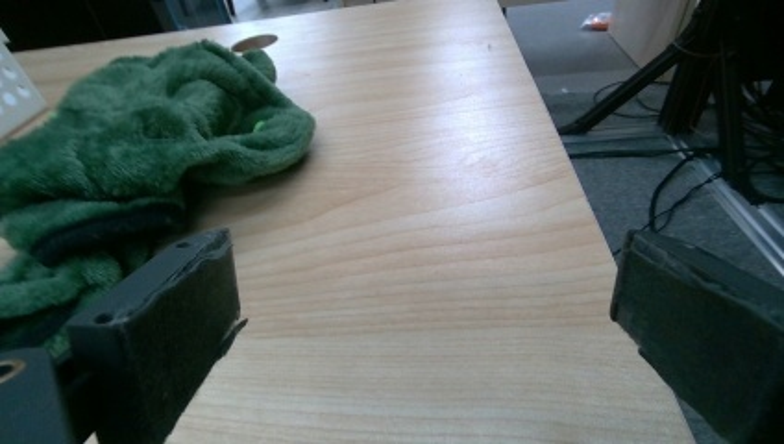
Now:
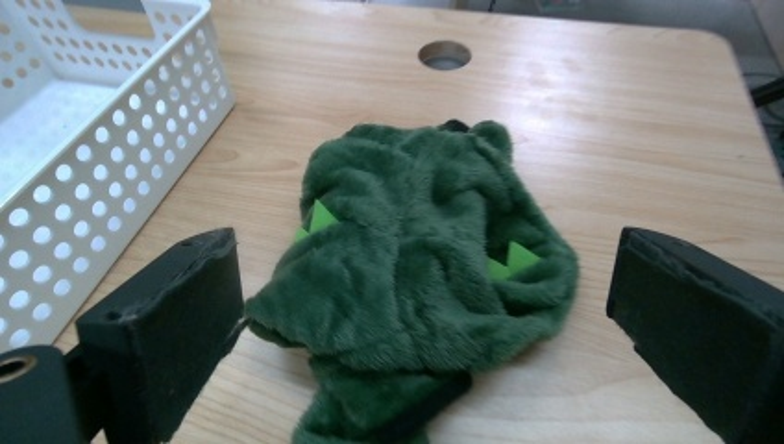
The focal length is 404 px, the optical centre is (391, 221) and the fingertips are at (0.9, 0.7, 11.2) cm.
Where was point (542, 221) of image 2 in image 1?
[284, 101]
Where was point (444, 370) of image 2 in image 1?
[118, 186]
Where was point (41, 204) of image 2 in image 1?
out of view
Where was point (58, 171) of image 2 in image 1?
out of view
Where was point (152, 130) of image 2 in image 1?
out of view
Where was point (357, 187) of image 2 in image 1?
[89, 93]
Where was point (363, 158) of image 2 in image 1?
[105, 77]
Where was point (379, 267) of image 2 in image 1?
[83, 130]
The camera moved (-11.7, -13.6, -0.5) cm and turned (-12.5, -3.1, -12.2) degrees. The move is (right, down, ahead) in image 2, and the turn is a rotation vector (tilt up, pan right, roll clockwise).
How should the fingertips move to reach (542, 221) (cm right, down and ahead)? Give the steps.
In image 1: (284, 101)
Lens distortion: small
With the camera's turn undone = (284, 101) rotated by (12.5, 3.1, 12.2) degrees = (337, -21)
Shift in y = -21 - 221 = -242 px
Pixels from centre = -21 - 221 = -242 px
Depth = (focal length × move down - pixels from centre × move ahead) / shift = (404 × (-13.6) - (-242) × (-0.5)) / (-242) = (-5494.4 - 121) / (-242) = -5615.4 / (-242) = 23.2 cm
Right of the camera = (x - centre x) × depth / focal length = (542 - 391) × 23.2 / 404 = 8.7 cm
Down from the camera = (y - centre y) × depth / focal length = (221 - 221) × 23.2 / 404 = 0.0 cm
Offset = (right, down, depth) - fingertips = (8.7, 0.0, 23.2) - (0.9, 0.7, 11.2) = (7.8, -0.7, 12.0) cm
Between the fingers? no
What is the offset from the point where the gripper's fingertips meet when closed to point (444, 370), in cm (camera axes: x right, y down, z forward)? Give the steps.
In image 1: (118, 186)
Lens distortion: small
With the camera's turn undone = (118, 186) rotated by (12.5, 3.1, 12.2) degrees = (157, 40)
Shift in y = 40 - 370 = -330 px
Pixels from centre = 40 - 221 = -181 px
Depth = (focal length × move down - pixels from centre × move ahead) / shift = (404 × (-13.6) - (-181) × (-0.5)) / (-330) = (-5494.4 - 90.5) / (-330) = -5584.9 / (-330) = 16.9 cm
Right of the camera = (x - centre x) × depth / focal length = (444 - 391) × 16.9 / 404 = 2.2 cm
Down from the camera = (y - centre y) × depth / focal length = (370 - 221) × 16.9 / 404 = 6.2 cm
Offset = (right, down, depth) - fingertips = (2.2, 6.2, 16.9) - (0.9, 0.7, 11.2) = (1.3, 5.5, 5.7) cm
Between the fingers? no
